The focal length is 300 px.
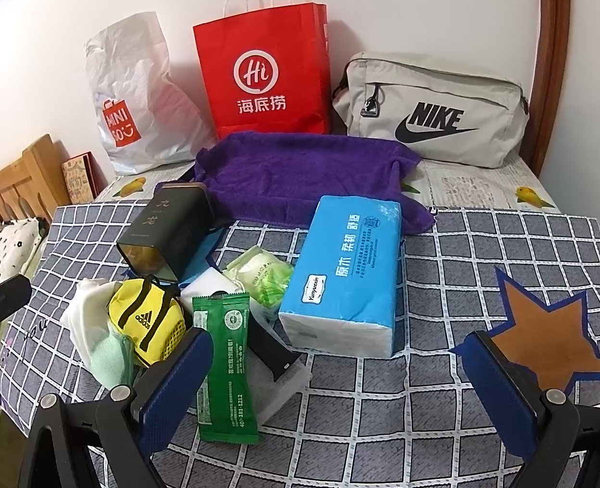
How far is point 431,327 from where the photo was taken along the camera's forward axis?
0.808ft

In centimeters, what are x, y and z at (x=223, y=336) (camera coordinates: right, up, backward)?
(-6.5, -7.6, -23.1)

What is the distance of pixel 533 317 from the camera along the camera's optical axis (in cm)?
22.5

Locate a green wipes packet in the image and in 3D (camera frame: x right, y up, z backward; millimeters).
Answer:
(225,362), at (-62, -94, -221)

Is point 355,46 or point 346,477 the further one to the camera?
point 355,46

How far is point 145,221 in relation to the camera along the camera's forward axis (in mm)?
325

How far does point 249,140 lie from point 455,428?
1.781 feet

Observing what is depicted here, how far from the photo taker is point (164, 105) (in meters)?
0.477

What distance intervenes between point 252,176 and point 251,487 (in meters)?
0.428

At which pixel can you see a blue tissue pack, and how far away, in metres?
(348,275), 0.232 metres

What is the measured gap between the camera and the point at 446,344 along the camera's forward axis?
22.6 centimetres

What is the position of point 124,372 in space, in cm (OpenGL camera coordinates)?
(-17.3, -12.0, -23.0)

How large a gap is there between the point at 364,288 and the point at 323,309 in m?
0.036

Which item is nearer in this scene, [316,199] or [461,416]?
[461,416]

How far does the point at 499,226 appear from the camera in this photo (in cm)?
31.4

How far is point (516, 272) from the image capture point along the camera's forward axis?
0.270 m

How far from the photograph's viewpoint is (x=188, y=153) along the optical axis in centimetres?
55.5

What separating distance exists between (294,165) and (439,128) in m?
0.254

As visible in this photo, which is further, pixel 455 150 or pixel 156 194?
pixel 455 150

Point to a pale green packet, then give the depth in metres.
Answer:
(261, 277), 0.298 metres
